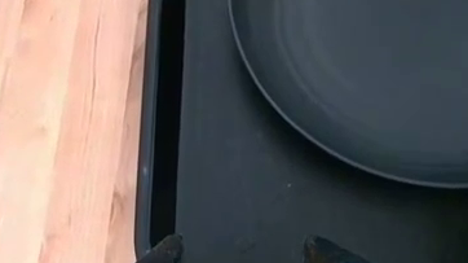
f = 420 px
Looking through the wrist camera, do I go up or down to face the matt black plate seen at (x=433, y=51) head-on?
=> up
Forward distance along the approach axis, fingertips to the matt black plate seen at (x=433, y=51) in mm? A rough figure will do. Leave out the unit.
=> 184
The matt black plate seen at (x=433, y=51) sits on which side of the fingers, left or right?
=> right
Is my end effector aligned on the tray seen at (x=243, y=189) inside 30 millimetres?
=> No
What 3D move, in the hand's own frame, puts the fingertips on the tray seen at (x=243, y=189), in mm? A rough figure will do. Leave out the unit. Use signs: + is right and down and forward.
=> 11, 45, 154
